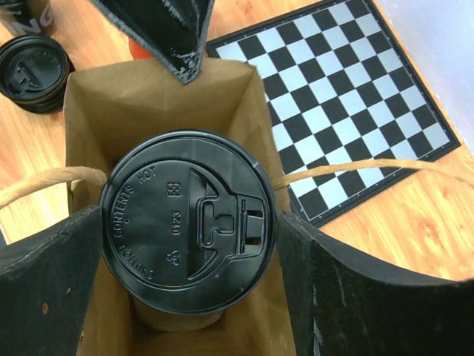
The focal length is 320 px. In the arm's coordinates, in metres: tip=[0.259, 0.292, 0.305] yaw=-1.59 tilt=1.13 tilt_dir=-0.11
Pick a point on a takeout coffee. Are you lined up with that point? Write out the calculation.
Takeout coffee: at (188, 196)
Where the gripper would land if lowered straight down: (189, 214)
Offset right in the image ≈ -0.001 m
Offset up in the image ≈ 0.007 m
Image right, in the arm's axes = (cos(yaw), sin(yaw)) = (cos(-1.59), sin(-1.59)) = (-0.019, -1.000)
Image up, in the arm's axes = (-sin(yaw), cos(yaw)) = (1.000, -0.019)
Move = offset right * image right + offset up * image up = -0.001 * (-0.019, -1.000) + 0.007 * (1.000, -0.019) = (0.007, 0.001) m
New position = tip + move = (0.259, 0.292) + (0.007, 0.001) = (0.266, 0.293) m
Length of the move = sqrt(0.007^2 + 0.001^2) = 0.007 m
Lined up (within 0.02 m)? 0.007 < 0.02, so yes
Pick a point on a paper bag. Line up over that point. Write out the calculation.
Paper bag: at (129, 103)
Where the gripper would land if lowered straight down: (189, 214)
Offset right in the image ≈ -0.033 m
Offset up in the image ≈ 0.078 m
Image right, in the arm's axes = (cos(yaw), sin(yaw)) = (cos(-1.59), sin(-1.59)) = (-0.019, -1.000)
Image up, in the arm's axes = (-sin(yaw), cos(yaw)) = (1.000, -0.019)
Move = offset right * image right + offset up * image up = -0.033 * (-0.019, -1.000) + 0.078 * (1.000, -0.019) = (0.079, 0.032) m
New position = tip + move = (0.259, 0.292) + (0.079, 0.032) = (0.338, 0.324) m
Length of the move = sqrt(0.079^2 + 0.032^2) = 0.085 m
Lined up already (within 0.02 m)? 0.085 >= 0.02, so no
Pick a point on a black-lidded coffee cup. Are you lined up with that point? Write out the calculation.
Black-lidded coffee cup: at (25, 15)
Where the gripper would land if lowered straight down: (189, 214)
Offset right in the image ≈ -0.176 m
Offset up in the image ≈ 0.270 m
Image right, in the arm's axes = (cos(yaw), sin(yaw)) = (cos(-1.59), sin(-1.59)) = (-0.019, -1.000)
Image up, in the arm's axes = (-sin(yaw), cos(yaw)) = (1.000, -0.019)
Move = offset right * image right + offset up * image up = -0.176 * (-0.019, -1.000) + 0.270 * (1.000, -0.019) = (0.273, 0.171) m
New position = tip + move = (0.259, 0.292) + (0.273, 0.171) = (0.532, 0.463) m
Length of the move = sqrt(0.273^2 + 0.171^2) = 0.322 m
Lined up (within 0.02 m)? 0.322 >= 0.02, so no
